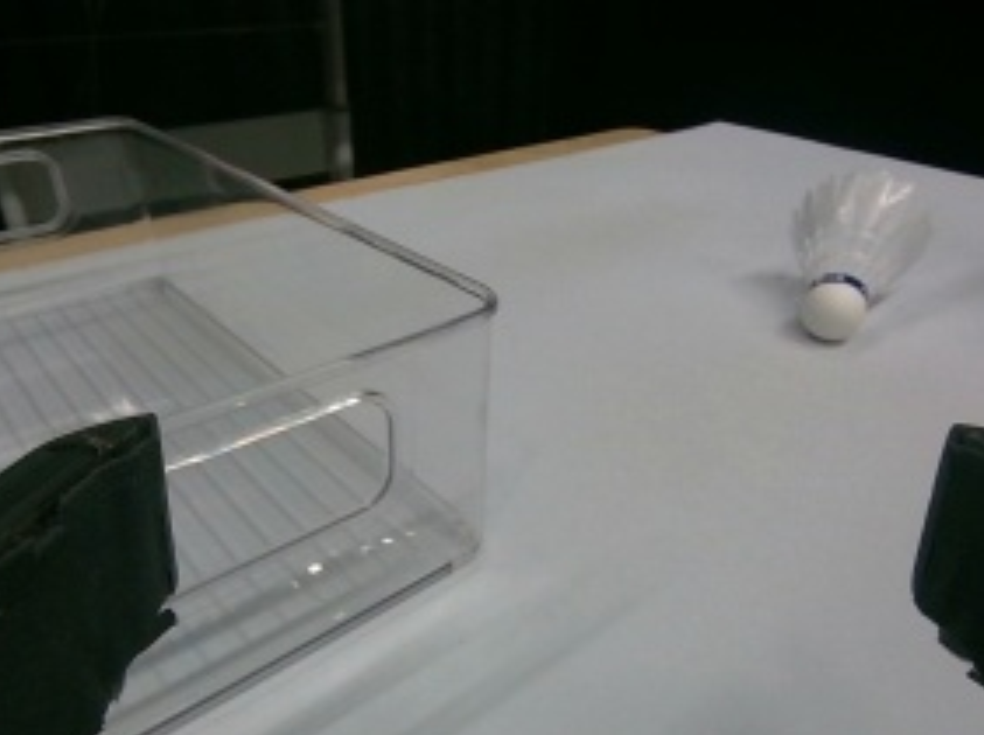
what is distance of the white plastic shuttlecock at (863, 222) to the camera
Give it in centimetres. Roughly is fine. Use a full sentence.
Relative to the camera, the white plastic shuttlecock at (863, 222) sits at a depth of 34 centimetres.
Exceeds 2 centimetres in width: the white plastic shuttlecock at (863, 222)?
Yes
